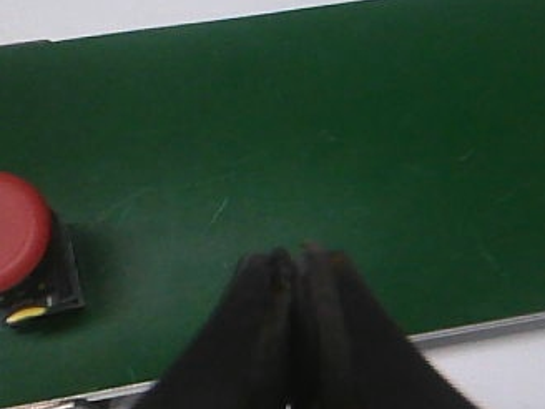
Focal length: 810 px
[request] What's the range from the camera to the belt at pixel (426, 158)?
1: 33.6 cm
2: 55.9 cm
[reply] 1: 33.6 cm
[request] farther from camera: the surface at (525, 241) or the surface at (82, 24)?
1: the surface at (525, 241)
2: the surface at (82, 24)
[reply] 2: the surface at (82, 24)
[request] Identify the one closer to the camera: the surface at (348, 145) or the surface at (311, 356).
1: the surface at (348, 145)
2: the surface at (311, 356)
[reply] 2: the surface at (311, 356)
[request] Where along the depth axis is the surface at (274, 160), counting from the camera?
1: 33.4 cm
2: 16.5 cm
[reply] 1: 33.4 cm
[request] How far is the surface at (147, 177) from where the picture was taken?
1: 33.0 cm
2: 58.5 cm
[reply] 1: 33.0 cm
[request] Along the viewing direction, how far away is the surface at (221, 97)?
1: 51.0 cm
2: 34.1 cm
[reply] 2: 34.1 cm
